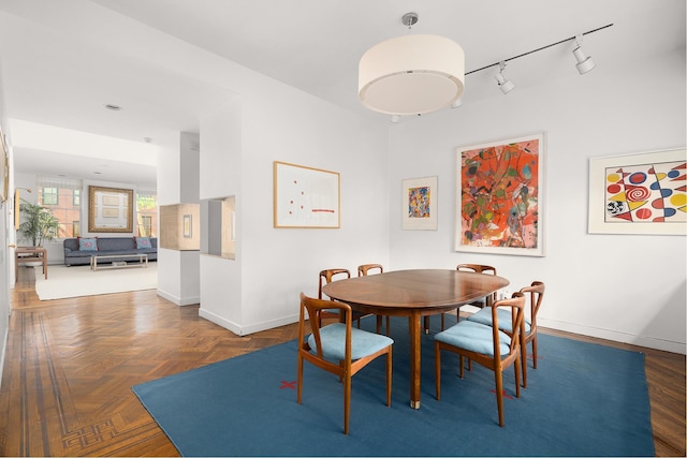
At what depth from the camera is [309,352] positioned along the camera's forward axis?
7.01 feet

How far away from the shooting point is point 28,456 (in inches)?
61.2

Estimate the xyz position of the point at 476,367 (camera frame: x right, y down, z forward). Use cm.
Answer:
(104, 109, 254)

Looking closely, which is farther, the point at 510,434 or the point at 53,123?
the point at 53,123

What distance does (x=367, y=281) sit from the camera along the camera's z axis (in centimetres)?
258

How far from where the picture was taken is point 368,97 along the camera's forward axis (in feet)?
6.86

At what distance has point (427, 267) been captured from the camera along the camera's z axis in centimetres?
451

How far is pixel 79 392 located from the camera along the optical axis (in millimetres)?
2170

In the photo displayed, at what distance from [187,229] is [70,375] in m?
2.48

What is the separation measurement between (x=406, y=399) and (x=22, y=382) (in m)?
2.69

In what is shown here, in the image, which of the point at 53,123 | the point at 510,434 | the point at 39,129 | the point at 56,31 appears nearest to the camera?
the point at 510,434

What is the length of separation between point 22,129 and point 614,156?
8.53 m

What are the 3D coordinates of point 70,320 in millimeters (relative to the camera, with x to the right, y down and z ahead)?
(-3200, 1069, 3787)

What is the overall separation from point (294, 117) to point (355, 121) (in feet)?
3.46

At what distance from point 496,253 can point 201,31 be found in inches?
148

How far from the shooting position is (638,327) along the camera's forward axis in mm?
3014

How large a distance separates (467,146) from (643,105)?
163 cm

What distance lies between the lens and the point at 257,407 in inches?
77.9

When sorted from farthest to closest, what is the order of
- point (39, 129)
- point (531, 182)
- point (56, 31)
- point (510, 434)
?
point (39, 129)
point (531, 182)
point (56, 31)
point (510, 434)

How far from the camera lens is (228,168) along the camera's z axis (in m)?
3.43

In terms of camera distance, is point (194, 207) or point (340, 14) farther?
point (194, 207)

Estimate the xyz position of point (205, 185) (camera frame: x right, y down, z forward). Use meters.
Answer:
(-1.63, -0.52, 3.83)

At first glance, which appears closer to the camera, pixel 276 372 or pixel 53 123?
pixel 276 372
